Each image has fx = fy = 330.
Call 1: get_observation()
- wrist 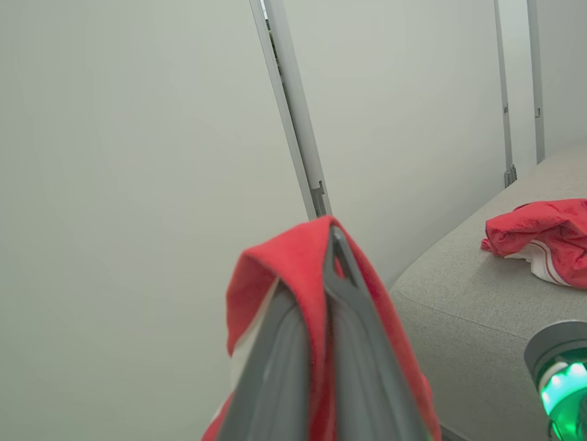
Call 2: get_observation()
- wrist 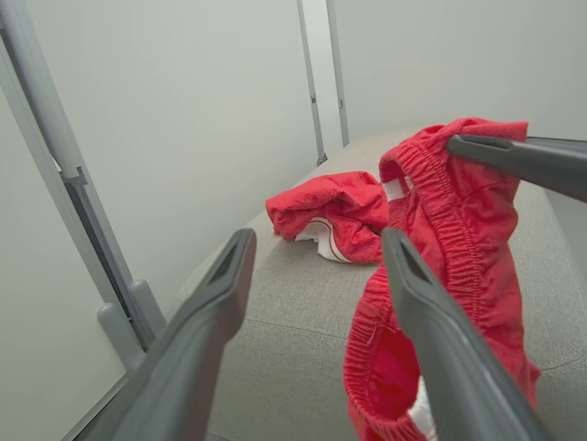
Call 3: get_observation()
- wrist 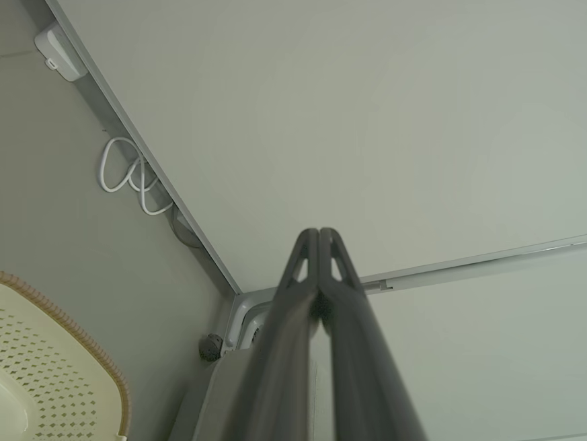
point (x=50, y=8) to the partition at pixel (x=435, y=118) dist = 74.3 centimetres
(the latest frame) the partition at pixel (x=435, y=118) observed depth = 62.9 centimetres
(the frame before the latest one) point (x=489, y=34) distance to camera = 104.0 centimetres
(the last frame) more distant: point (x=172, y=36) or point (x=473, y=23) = point (x=172, y=36)
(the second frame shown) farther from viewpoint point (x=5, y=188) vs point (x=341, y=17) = point (x=341, y=17)
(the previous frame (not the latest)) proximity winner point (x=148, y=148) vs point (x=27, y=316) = point (x=27, y=316)
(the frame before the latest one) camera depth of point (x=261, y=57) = 110.5 centimetres
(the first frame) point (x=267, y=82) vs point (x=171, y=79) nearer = point (x=171, y=79)
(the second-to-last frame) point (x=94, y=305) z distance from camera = 67.2 centimetres
